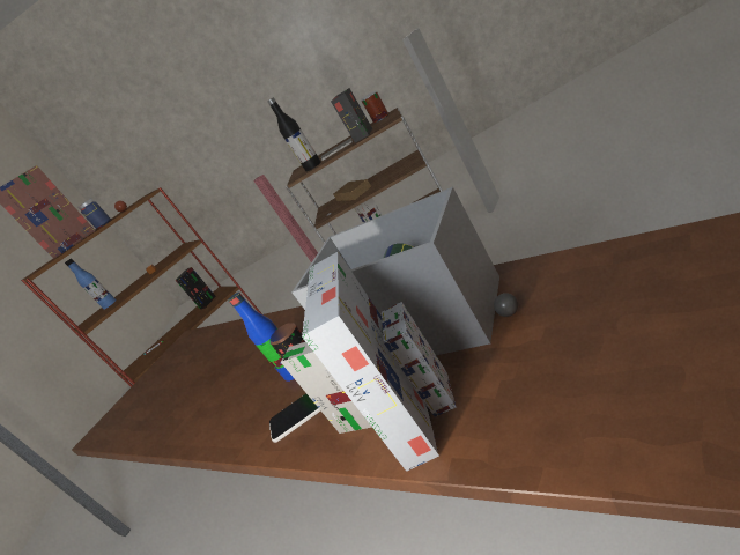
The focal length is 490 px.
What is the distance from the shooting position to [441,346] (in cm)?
88.7

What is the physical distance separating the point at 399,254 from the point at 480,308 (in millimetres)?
182

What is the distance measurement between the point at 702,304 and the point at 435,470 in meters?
0.438

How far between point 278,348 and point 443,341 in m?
0.358

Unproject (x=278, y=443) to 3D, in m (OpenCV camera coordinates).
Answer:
(-0.177, 0.320, 0.943)

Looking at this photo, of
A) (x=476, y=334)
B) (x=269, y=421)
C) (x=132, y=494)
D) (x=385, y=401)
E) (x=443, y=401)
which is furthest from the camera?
(x=132, y=494)

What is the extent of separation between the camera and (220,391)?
125.8 centimetres

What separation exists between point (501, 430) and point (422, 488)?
139 millimetres

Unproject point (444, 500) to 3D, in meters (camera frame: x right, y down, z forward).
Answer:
(0.214, 0.639, 1.404)

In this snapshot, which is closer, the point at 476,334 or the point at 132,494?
the point at 476,334

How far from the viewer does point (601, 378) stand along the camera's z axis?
66.8cm

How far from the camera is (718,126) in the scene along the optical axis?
7.302 ft

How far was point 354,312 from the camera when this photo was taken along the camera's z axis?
67.9 centimetres

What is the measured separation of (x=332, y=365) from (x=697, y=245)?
60.9cm

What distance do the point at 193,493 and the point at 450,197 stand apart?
1.838m

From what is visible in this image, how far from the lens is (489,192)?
9.012 feet

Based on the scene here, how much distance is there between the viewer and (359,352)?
2.045ft

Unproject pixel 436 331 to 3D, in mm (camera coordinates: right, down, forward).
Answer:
(118, 95, 868)

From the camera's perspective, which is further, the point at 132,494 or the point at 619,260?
the point at 132,494

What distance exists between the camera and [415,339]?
2.414 ft

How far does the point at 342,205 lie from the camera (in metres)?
2.081

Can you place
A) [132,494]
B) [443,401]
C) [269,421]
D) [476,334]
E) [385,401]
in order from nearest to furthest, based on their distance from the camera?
[385,401]
[443,401]
[476,334]
[269,421]
[132,494]
